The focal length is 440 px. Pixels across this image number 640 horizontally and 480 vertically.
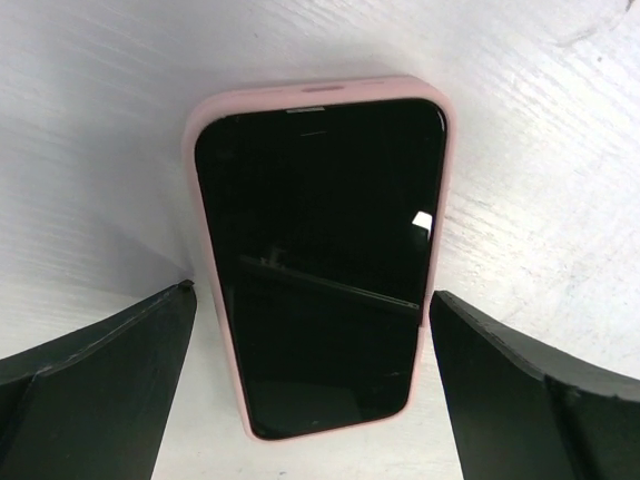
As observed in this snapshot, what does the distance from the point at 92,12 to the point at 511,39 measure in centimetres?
10.9

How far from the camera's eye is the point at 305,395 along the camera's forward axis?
0.179m

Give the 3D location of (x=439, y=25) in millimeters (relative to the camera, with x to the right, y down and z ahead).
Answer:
(32, -58, 117)

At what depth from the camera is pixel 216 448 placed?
0.679 feet

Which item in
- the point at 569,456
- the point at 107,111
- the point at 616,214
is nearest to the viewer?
the point at 569,456

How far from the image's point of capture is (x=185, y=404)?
185 millimetres

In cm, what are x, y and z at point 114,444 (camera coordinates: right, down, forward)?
(-4.6, 4.6, 9.6)

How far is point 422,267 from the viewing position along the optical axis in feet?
0.500

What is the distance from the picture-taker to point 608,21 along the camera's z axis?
125mm

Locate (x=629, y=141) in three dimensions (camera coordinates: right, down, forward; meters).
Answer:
(0.108, -0.034, 0.150)

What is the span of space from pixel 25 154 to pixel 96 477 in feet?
0.272

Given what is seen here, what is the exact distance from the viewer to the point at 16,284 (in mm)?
137

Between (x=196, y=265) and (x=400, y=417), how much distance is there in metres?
0.138

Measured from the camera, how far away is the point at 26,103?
10.9 cm

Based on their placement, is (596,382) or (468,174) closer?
(596,382)

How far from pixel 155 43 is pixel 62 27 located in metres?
0.020

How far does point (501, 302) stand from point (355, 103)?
11.5 cm

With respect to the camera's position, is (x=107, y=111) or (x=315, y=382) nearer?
(x=107, y=111)

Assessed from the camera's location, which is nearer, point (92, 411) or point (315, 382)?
point (92, 411)

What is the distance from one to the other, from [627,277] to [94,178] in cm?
21.5

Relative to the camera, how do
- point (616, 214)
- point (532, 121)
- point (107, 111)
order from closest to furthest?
point (107, 111) → point (532, 121) → point (616, 214)

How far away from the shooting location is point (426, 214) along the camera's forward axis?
0.462ft

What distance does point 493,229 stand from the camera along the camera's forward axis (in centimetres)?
16.1
